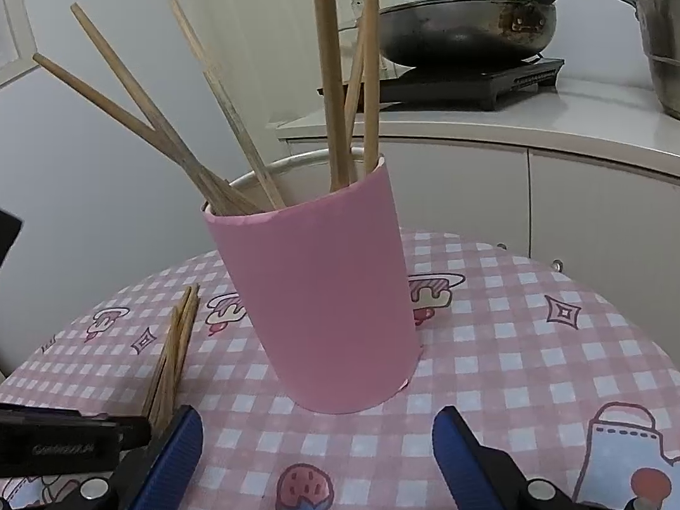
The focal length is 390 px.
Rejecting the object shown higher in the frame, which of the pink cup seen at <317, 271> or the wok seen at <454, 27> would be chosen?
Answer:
the pink cup
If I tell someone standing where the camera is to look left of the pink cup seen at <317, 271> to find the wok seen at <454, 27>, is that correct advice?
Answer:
no
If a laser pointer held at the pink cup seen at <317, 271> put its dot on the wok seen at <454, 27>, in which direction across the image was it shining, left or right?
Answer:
right
